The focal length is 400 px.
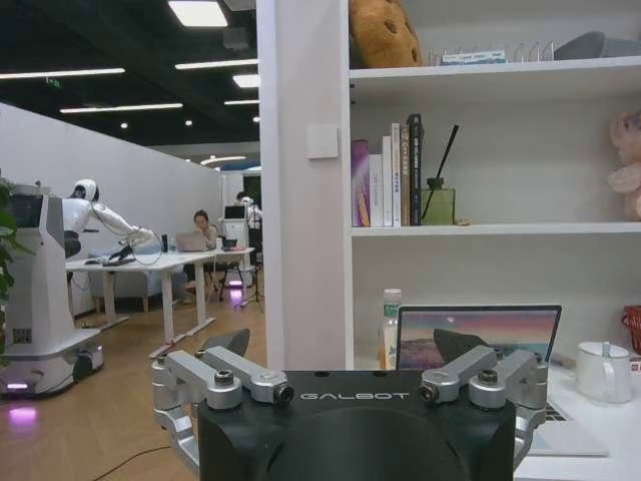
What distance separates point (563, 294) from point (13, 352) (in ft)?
9.698

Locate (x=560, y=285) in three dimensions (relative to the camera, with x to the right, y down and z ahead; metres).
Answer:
(0.663, 0.106, 1.088)

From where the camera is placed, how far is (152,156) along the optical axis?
5241 millimetres

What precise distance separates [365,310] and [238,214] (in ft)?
13.789

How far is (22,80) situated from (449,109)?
6.701 meters

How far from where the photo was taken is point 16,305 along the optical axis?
2378 millimetres

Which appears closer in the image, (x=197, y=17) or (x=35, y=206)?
(x=35, y=206)

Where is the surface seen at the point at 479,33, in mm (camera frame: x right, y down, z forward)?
(423, -575, 1050)

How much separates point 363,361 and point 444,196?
0.471 metres

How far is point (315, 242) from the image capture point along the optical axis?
1149 millimetres

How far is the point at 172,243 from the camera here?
193.45 inches

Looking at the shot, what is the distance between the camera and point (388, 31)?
847 mm

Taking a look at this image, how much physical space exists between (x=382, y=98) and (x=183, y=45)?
16.537 ft

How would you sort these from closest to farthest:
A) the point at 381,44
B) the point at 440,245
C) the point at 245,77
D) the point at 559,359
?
the point at 381,44 → the point at 559,359 → the point at 440,245 → the point at 245,77

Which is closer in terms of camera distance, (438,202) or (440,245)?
(438,202)

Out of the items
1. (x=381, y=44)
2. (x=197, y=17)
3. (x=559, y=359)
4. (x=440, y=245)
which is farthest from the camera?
(x=197, y=17)

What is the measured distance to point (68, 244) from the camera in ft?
8.639

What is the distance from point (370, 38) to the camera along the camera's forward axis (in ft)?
2.800

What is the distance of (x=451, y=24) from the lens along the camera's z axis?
1055 mm

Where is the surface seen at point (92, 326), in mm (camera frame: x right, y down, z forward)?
(-2303, 794, 3933)

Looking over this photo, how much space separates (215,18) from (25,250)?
136.06 inches

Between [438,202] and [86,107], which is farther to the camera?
[86,107]

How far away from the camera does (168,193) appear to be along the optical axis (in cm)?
538.1
